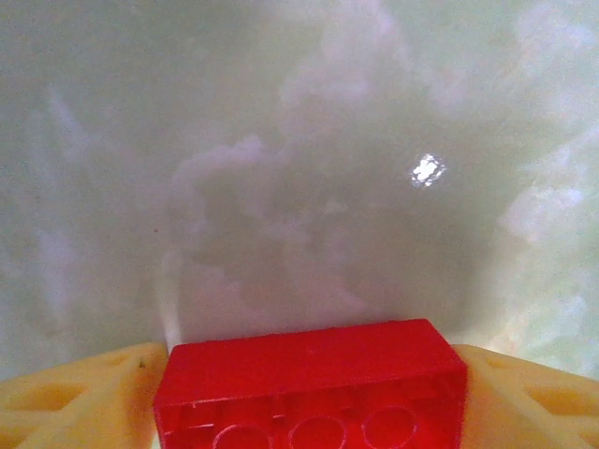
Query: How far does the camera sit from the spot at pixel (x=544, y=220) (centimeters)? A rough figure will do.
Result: Roughly 10 centimeters.
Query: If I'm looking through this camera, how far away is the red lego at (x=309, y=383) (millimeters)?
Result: Roughly 74 millimeters.
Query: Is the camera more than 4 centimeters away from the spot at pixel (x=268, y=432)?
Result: Yes.
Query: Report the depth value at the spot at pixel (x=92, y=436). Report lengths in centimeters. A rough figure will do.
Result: Roughly 6 centimeters.
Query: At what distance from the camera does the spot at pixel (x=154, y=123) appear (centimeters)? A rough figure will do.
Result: Roughly 8 centimeters.
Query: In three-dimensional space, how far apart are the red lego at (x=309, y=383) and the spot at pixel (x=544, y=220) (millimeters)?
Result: Roughly 74 millimeters.
